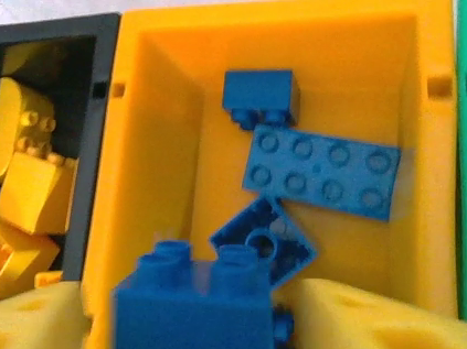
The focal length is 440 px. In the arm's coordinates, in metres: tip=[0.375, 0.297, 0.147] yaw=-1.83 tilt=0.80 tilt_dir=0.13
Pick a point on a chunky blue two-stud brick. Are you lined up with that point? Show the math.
Chunky blue two-stud brick: pixel (195, 338)
Spot straight below the gripper: (190, 303)
Offset right in the image ~ 0.003 m
Offset up in the image ~ -0.006 m
Image right, in the arm's axes = (cos(yaw), sin(yaw)) = (cos(-1.83), sin(-1.83)) = (-0.256, -0.967)
Image up, in the arm's axes = (-sin(yaw), cos(yaw)) = (0.967, -0.256)
Move = offset right * image right + offset up * image up = 0.003 * (-0.256, -0.967) + (-0.006) * (0.967, -0.256) = (-0.007, -0.001) m
New position = tip + move = (0.375, 0.297) + (-0.007, -0.001) = (0.368, 0.296) m
Distance to move = sqrt((-0.007)**2 + (-0.001)**2) = 0.007 m
Lined up (within 0.02 m)? 0.007 < 0.02, so yes
